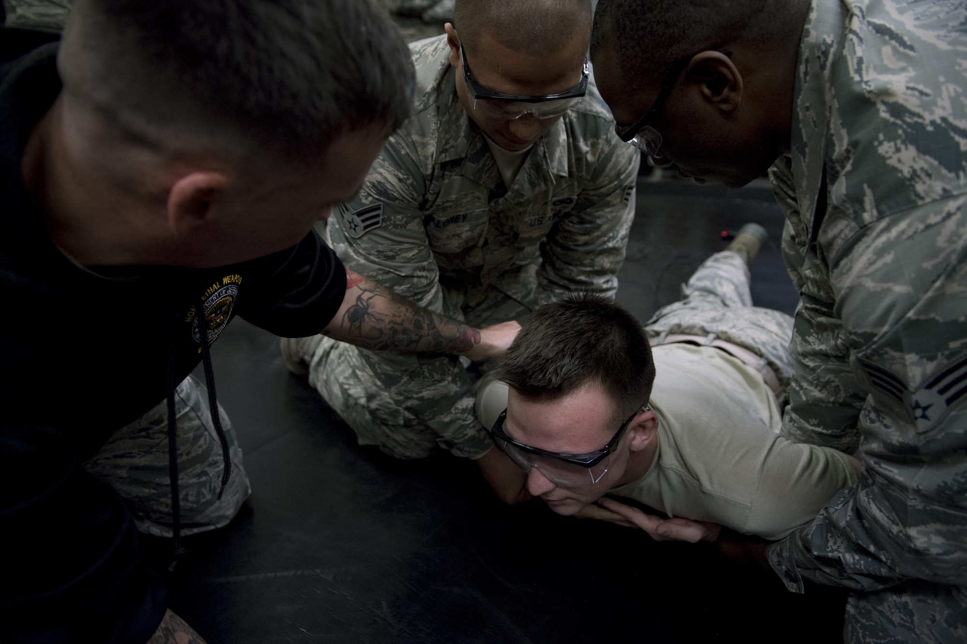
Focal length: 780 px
Of the clear safety glasses at (556,459) and the spot at (802,13), is the latter farther from the camera? Format: JSON
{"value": false}

How far from the camera would you say the eyeglasses with dark frame at (562,455) is? Measure in centimeters. Format: JSON
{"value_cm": 88.9}

Along the viewing direction, how far away is the spot at (309,183)? Measure in centimeters. Format: JSON
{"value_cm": 58.2}

What's the z-distance of the spot at (509,74) from the camera? Measure in centimeters. Format: JSON
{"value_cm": 90.6}

Find the depth of the spot at (964,129). Measure in centimeters. Format: JSON
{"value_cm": 61.6}

Determine the distance from the eyeglasses with dark frame at (562,455) to the clear safety glasses at (556,459). Measure in centimeters. Format: JSON
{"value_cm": 2.2}

